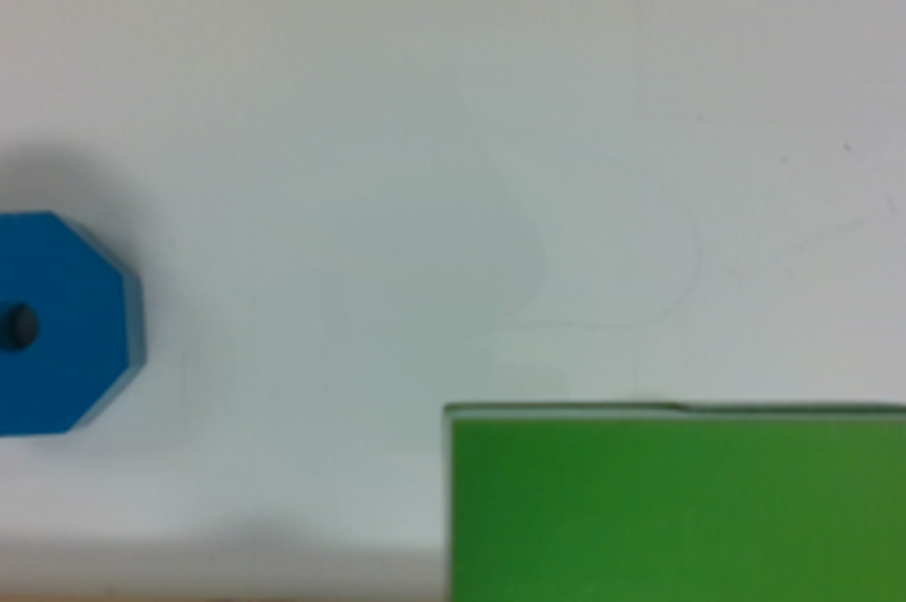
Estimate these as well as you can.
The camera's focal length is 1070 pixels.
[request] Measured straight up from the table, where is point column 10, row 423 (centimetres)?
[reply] 2.7 centimeters.
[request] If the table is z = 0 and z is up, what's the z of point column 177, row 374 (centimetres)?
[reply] 0.0 centimeters.
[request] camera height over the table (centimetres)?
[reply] 36.9 centimeters.
